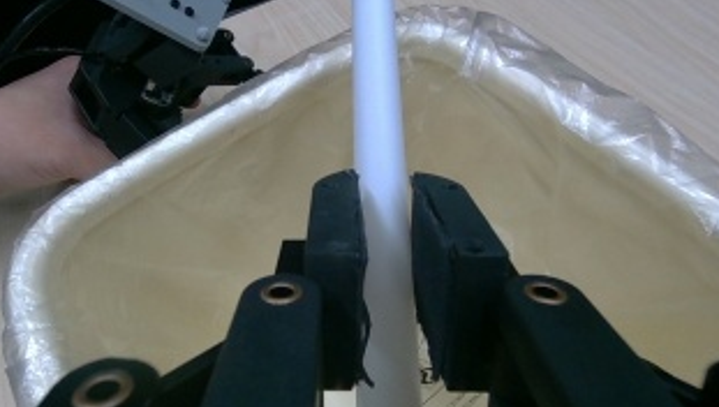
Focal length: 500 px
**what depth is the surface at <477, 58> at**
15.8 cm

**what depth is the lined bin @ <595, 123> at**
14.1 cm

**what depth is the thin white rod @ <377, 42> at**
13.7 cm

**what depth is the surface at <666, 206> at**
13.1 cm

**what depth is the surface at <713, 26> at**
37.9 cm

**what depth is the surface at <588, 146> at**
14.3 cm

